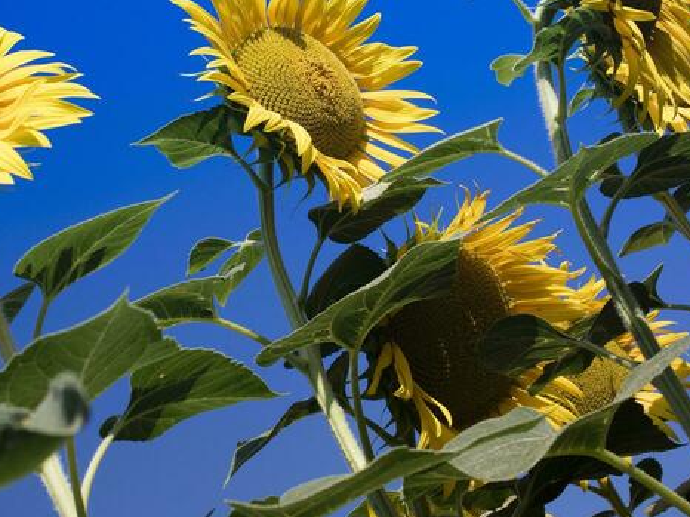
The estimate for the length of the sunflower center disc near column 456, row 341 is 0.14 metres.
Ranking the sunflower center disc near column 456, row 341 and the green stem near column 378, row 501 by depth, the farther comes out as the sunflower center disc.
